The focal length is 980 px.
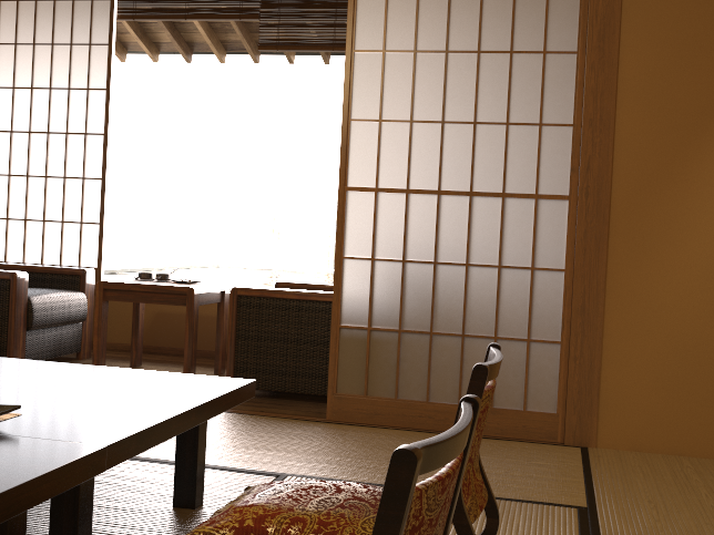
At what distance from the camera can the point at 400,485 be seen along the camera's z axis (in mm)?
1196

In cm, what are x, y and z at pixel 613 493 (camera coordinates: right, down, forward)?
(84, 74, 326)

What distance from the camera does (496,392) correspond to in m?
6.78

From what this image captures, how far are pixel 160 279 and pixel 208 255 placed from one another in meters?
7.27

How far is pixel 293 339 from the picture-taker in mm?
4599

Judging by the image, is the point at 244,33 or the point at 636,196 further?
the point at 244,33

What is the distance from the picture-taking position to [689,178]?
3.90 metres

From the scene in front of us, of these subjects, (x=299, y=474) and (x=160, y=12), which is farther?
(x=160, y=12)

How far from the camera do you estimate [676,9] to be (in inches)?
153

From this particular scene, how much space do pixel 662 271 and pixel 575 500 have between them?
1.17 m

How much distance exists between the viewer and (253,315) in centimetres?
463

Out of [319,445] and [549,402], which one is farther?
[549,402]

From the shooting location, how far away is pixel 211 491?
9.80ft

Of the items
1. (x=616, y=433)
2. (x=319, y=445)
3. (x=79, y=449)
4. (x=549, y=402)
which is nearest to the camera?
(x=79, y=449)

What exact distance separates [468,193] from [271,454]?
137cm

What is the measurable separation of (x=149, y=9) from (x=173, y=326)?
79.7 inches

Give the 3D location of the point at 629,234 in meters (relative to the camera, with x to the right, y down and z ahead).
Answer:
(1.08, -0.13, 3.95)

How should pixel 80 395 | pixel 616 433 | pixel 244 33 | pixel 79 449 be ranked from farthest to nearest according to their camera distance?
pixel 244 33, pixel 616 433, pixel 80 395, pixel 79 449

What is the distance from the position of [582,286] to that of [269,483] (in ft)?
6.16

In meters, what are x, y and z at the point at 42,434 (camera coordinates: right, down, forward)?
(-0.65, 0.35, 2.01)

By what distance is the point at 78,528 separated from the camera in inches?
81.8

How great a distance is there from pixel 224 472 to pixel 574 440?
1.52 metres

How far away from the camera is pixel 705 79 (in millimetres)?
3883
